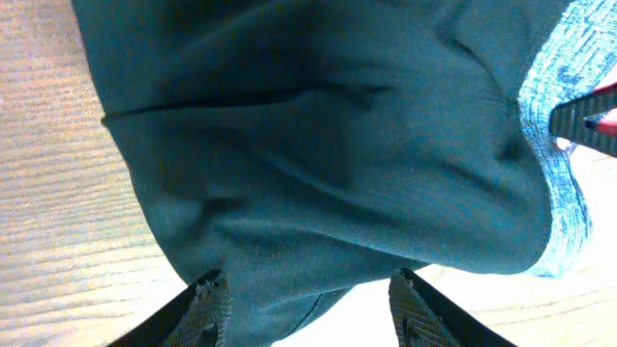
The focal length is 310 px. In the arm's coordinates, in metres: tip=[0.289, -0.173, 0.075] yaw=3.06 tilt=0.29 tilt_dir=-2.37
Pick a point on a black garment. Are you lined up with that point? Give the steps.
Black garment: at (311, 120)
Spot straight below the gripper: (282, 205)
Error right in the image ≈ 0.016 m
Error up in the image ≈ 0.044 m
Image right, in the arm's axes = (cos(yaw), sin(yaw)) = (cos(3.06), sin(3.06)) = (-0.997, 0.082)
Image up, in the arm's axes = (-sin(yaw), cos(yaw)) = (-0.082, -0.997)
Move = error right × image right + error up × image up = 0.016 × (-0.997, 0.082) + 0.044 × (-0.082, -0.997) = (-0.020, -0.043) m
Goal = tip + move = (0.289, -0.173) + (-0.020, -0.043) = (0.269, -0.216) m
Length of the move = √((-0.020)² + (-0.043)²) = 0.047 m
Lined up (within 0.02 m)? 0.047 ≥ 0.02, so no
